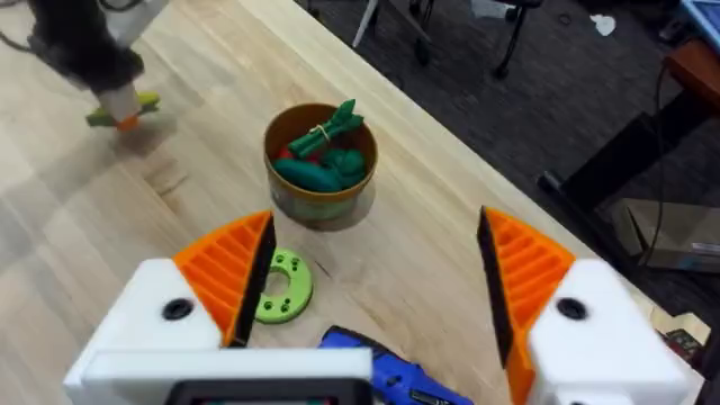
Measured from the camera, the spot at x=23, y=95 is fifty-eight centimetres away.
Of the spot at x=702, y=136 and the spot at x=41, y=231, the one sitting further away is the spot at x=702, y=136.
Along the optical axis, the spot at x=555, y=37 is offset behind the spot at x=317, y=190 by one hundred eighty-nine centimetres.
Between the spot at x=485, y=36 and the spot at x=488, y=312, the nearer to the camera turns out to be the spot at x=488, y=312.
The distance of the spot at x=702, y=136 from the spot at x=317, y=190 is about two hundred fifty-two centimetres.
